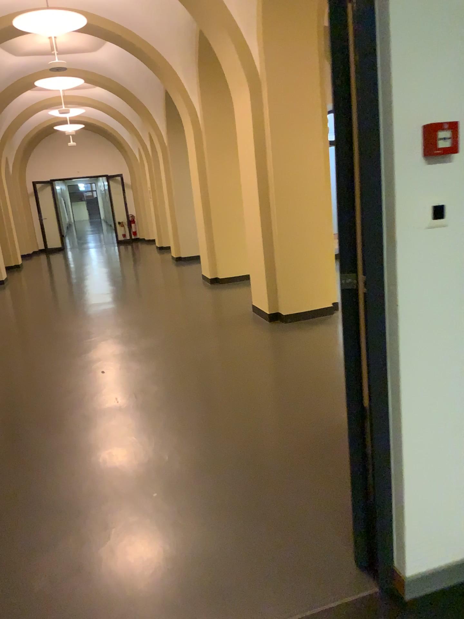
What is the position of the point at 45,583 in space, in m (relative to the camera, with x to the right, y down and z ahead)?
(-0.72, 1.09, 2.00)

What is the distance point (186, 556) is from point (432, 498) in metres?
0.99

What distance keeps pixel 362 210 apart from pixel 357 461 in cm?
87

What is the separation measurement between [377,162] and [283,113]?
3.66 metres

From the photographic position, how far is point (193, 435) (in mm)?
3086

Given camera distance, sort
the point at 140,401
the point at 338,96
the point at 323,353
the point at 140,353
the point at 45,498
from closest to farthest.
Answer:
the point at 338,96 < the point at 45,498 < the point at 140,401 < the point at 323,353 < the point at 140,353

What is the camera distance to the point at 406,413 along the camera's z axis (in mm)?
1686

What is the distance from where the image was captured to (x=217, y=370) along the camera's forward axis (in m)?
4.17

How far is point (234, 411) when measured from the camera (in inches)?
132

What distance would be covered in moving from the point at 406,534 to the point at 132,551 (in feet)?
3.61

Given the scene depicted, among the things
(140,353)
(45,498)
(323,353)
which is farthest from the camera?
(140,353)

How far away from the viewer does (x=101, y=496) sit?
100 inches

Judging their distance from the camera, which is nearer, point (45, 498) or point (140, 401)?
point (45, 498)

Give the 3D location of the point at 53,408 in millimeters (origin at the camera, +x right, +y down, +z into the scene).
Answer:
(-1273, 758, 3680)

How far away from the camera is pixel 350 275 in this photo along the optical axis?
65.9 inches

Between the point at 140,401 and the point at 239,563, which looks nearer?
the point at 239,563

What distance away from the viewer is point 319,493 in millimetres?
2387

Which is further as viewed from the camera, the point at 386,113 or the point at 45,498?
the point at 45,498

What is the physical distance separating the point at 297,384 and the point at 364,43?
8.61 ft

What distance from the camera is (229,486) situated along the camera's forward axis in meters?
2.53

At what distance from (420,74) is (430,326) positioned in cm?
71

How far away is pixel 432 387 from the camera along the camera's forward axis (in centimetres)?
158

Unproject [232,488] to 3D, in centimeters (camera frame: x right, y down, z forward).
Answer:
(1, 91, 251)
